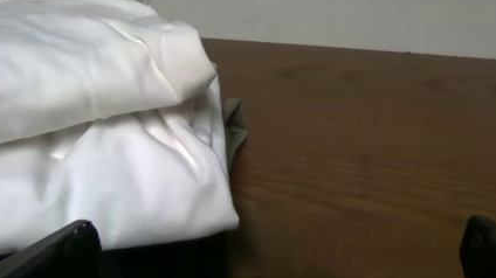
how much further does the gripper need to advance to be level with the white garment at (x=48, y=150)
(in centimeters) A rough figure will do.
about 9 centimeters
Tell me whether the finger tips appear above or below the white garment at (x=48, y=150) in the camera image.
below
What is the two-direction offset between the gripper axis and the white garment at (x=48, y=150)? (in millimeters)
left 110 millimeters, then down 30 millimeters
